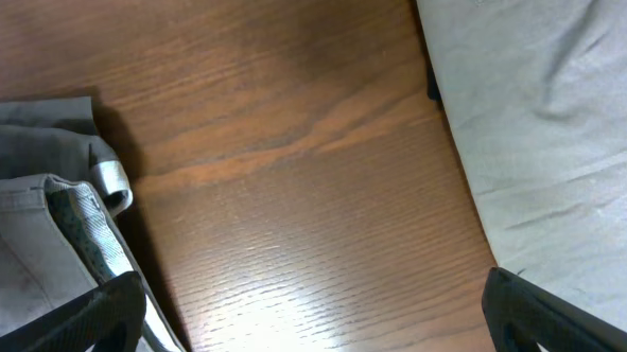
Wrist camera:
Seen from the camera, the beige-khaki shorts @ (558, 110) lies at a depth of 228 millimetres.
Comparing how far the grey shorts @ (27, 206) and point (140, 150) are from the camera, the nearer is the grey shorts @ (27, 206).
The distance between the lens and point (454, 217) is 268 millimetres.
The Euclidean distance from point (626, 275) to the grey shorts @ (27, 206) measures 404 millimetres.
